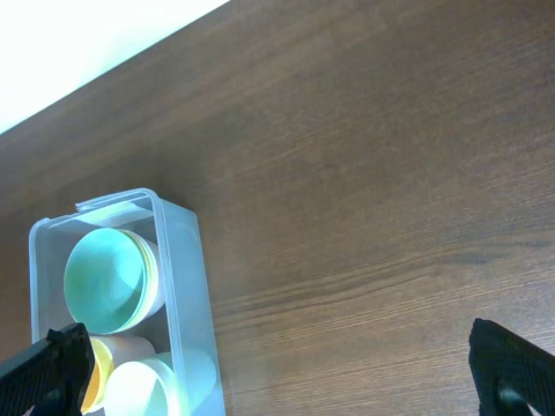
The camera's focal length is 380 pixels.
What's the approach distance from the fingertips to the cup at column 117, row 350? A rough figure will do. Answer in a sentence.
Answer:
The forward offset of the cup at column 117, row 350 from the gripper's fingertips along the tool axis is 22 centimetres.
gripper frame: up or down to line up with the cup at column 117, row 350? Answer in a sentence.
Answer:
In the gripper frame, pointing straight at the cup at column 117, row 350 requires the gripper to move down.
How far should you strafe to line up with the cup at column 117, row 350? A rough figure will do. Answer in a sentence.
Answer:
The horizontal offset in the image from the tool tip to the cup at column 117, row 350 is 16 centimetres left.
